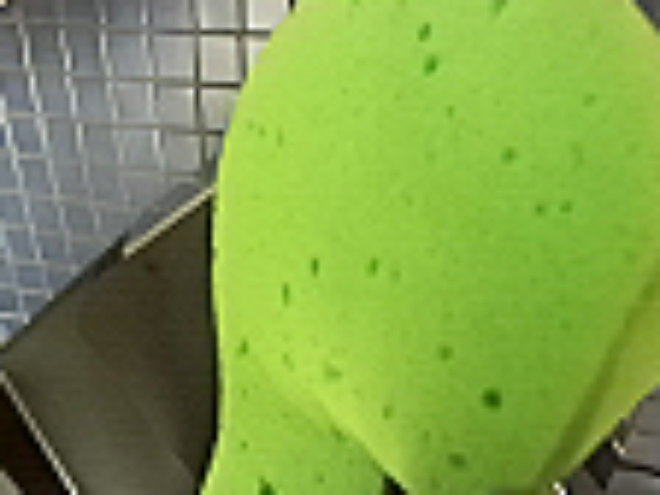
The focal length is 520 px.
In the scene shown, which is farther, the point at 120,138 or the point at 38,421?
the point at 120,138

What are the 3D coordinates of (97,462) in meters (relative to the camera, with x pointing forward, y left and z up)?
(0.455, 0.205, -0.190)

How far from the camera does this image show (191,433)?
0.357m

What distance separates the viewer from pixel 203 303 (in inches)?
12.34

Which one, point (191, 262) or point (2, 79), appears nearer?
point (191, 262)

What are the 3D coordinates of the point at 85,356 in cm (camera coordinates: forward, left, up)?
(43.1, 20.3, -9.1)

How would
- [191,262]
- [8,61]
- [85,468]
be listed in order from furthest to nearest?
[8,61]
[85,468]
[191,262]

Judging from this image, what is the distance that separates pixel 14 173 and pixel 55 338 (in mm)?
324

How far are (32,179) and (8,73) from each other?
0.427ft

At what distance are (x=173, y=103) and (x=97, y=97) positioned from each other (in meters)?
0.090

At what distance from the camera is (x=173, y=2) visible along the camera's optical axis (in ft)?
1.636

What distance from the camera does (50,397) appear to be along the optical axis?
46.1 centimetres

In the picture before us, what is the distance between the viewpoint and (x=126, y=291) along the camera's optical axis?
0.333 meters

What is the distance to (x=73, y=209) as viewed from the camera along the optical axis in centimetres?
65.6

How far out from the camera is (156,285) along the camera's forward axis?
322mm

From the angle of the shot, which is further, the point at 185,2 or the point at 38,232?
the point at 38,232

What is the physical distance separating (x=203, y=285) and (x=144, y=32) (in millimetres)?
335

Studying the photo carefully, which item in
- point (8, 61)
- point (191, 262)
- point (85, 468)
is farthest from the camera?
point (8, 61)

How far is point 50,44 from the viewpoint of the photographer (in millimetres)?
555

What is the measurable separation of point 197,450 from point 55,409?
0.181 m

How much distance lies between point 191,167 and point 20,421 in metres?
0.300

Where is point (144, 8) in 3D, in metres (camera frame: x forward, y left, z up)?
(0.508, 0.180, 0.232)

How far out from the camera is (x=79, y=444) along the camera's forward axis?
459 mm
